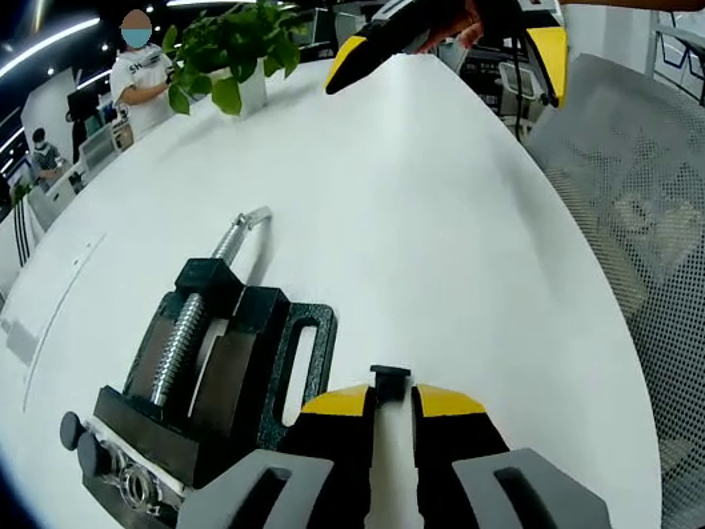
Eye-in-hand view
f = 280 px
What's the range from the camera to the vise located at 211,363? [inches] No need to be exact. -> Depth: 5 in.
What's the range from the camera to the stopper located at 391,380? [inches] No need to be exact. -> Depth: 5 in.
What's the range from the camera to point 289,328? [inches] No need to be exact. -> Depth: 6 in.
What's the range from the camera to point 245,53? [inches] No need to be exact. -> Depth: 17 in.
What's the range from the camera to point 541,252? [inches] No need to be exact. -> Depth: 7 in.
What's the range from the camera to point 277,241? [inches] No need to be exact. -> Depth: 8 in.
